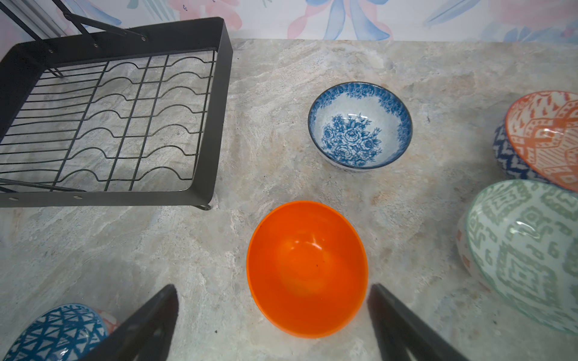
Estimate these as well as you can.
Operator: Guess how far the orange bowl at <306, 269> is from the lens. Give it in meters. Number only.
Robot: 0.229
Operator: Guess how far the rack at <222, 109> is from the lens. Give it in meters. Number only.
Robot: 0.303
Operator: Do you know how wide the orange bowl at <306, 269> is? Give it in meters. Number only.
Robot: 0.114
